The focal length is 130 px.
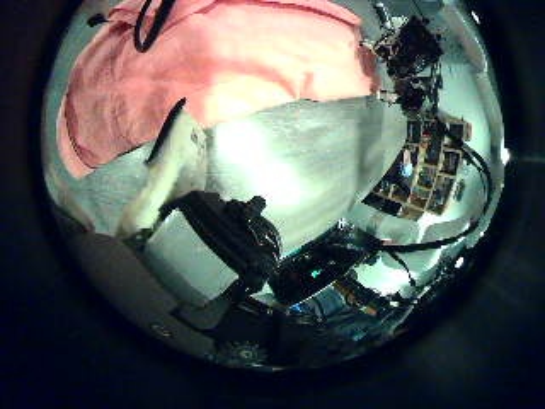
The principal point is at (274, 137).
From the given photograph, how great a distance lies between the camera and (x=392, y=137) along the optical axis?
1.332ft

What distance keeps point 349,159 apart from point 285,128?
0.616 feet

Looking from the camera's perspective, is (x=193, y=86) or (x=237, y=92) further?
(x=237, y=92)

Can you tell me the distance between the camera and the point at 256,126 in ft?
0.55

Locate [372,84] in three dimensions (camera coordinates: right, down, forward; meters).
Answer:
(0.261, -0.144, 0.276)

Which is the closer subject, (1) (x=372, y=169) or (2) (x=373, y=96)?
(2) (x=373, y=96)

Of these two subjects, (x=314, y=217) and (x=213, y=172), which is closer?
(x=213, y=172)

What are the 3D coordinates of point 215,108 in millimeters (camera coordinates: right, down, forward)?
(-61, -31, 124)

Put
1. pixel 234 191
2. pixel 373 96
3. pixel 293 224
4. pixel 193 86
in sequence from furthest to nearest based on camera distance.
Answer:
1. pixel 373 96
2. pixel 293 224
3. pixel 234 191
4. pixel 193 86

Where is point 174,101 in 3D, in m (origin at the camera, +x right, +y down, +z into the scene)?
(-0.101, -0.037, 0.106)

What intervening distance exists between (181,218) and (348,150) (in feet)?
1.07

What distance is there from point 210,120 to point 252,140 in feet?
0.20

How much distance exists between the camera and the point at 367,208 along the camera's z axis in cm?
37.9

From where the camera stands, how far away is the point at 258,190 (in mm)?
176

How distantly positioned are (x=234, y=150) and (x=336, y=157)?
19.7 cm

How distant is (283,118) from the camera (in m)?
0.18

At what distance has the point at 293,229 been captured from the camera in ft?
0.72

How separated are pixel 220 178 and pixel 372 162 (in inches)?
16.06

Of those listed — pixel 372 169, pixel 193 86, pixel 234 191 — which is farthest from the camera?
pixel 372 169

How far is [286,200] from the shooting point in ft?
0.66

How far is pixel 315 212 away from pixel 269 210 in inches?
4.45

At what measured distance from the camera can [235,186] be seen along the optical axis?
162 mm

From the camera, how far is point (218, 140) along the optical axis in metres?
0.15
